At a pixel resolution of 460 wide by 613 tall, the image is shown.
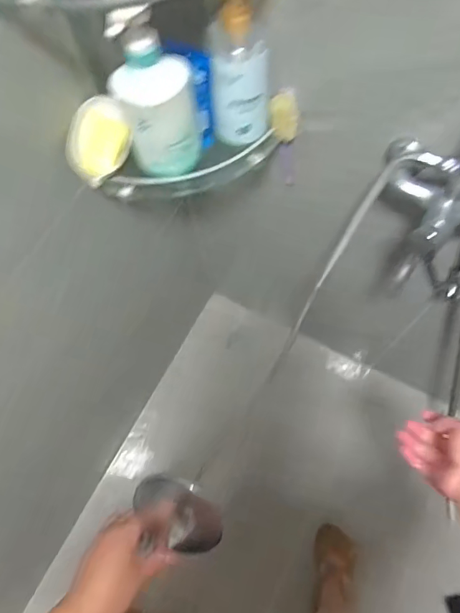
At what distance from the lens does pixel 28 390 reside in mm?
804

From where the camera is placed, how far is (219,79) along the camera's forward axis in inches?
22.64

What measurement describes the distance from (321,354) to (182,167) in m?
1.075

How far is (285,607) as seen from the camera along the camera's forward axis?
1.347 meters

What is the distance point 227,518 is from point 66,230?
1.136m

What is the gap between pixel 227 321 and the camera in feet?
5.179

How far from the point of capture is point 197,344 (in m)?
1.558

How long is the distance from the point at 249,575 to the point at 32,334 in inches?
43.61

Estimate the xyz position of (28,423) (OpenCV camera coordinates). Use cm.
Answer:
(-38.5, 22.4, 86.3)

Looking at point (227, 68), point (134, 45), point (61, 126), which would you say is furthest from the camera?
point (61, 126)

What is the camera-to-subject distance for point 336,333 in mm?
1541

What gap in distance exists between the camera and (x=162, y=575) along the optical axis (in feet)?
4.507

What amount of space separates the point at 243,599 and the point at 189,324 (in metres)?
0.878

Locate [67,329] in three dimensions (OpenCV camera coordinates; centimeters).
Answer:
(-30.4, 4.2, 83.6)

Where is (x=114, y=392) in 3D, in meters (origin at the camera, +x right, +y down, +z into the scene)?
(-0.328, 0.244, 1.272)

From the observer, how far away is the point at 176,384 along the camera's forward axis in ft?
5.005

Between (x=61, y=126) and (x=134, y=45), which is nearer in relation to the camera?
(x=134, y=45)

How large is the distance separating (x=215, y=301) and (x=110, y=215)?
799 millimetres

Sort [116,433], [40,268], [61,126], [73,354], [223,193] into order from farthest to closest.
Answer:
[116,433], [223,193], [73,354], [40,268], [61,126]

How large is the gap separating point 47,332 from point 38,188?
0.858 feet

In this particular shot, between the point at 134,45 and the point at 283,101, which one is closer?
the point at 134,45

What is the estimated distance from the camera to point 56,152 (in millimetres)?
639

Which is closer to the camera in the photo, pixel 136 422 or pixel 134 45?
pixel 134 45
